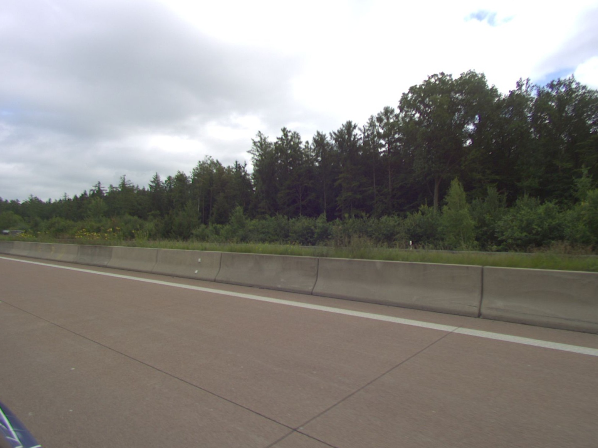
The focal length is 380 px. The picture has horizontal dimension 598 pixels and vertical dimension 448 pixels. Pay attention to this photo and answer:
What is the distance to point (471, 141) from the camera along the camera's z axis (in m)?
63.8

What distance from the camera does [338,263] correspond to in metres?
8.24

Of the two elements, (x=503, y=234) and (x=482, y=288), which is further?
(x=503, y=234)

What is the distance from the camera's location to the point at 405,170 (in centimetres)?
7487

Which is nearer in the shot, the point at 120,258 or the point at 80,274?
the point at 80,274

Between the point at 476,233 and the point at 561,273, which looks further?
the point at 476,233

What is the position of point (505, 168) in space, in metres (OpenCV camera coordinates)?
(31.91, -8.28, 58.59)

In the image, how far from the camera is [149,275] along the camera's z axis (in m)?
12.9

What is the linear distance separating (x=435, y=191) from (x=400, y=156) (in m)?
15.1

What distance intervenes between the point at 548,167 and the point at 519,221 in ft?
80.0

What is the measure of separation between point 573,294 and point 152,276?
11155 millimetres

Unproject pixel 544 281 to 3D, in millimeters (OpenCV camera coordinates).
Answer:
(3718, 844, 5744)

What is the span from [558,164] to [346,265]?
2307 inches

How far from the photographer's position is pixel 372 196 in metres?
78.2

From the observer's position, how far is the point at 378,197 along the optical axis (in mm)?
74114

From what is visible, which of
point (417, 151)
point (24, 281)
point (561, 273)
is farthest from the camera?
point (417, 151)

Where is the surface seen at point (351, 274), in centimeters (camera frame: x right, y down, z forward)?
(110, 102, 801)

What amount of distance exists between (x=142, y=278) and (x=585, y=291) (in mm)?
11269

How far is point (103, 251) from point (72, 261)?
115 inches

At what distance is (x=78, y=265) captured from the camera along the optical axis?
17.0 metres

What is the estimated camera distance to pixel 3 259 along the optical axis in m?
21.7

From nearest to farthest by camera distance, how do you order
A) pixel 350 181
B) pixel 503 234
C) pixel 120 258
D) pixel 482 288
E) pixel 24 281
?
pixel 482 288 → pixel 24 281 → pixel 120 258 → pixel 503 234 → pixel 350 181

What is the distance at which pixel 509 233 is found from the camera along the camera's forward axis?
38.4m
